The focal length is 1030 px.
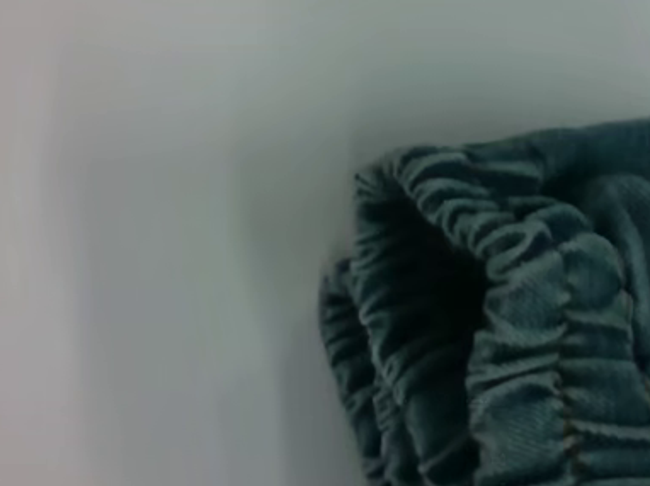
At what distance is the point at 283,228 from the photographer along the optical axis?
0.733ft

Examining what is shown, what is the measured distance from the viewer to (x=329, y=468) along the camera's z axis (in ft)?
0.688

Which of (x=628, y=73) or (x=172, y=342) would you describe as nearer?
(x=172, y=342)

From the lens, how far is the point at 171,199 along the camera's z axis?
21.5cm

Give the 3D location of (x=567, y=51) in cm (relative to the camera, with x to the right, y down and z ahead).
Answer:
(6.5, -5.2, 27.8)

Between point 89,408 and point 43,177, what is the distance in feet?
0.150

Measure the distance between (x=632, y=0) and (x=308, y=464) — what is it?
0.564 ft

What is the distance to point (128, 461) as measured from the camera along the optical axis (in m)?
0.194

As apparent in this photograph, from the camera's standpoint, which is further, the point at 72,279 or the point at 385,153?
the point at 385,153

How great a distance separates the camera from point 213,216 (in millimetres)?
217

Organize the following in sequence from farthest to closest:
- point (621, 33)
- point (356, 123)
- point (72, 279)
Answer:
point (621, 33)
point (356, 123)
point (72, 279)

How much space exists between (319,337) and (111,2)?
8.3cm

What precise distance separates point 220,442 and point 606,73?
15.2cm

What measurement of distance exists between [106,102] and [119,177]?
16 millimetres

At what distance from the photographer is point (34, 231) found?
0.201m

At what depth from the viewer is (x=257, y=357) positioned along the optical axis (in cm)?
21.1

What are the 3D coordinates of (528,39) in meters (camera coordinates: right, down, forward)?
(0.054, -0.054, 0.274)

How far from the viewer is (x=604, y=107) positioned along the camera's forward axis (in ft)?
0.910

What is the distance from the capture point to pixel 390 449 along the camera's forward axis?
0.663ft

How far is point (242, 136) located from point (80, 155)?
0.116ft

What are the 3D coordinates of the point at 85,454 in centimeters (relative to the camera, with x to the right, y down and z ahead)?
(-4.3, 3.8, 19.1)

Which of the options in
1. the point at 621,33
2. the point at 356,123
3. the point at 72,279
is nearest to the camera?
the point at 72,279

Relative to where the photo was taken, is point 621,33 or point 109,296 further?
point 621,33
